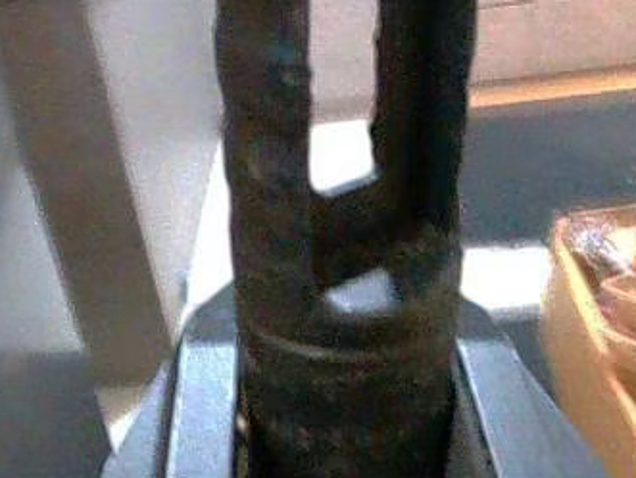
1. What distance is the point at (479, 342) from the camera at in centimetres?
8.4 centimetres.
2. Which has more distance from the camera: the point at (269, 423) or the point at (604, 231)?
The point at (604, 231).
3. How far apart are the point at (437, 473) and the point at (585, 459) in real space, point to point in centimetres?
1.4 centimetres.
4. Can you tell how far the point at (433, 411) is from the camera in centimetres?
7.5 centimetres.
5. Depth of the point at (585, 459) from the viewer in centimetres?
7.3 centimetres.
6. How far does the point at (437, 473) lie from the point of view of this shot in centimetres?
8.0 centimetres.
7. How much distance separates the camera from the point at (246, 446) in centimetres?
7.4 centimetres.
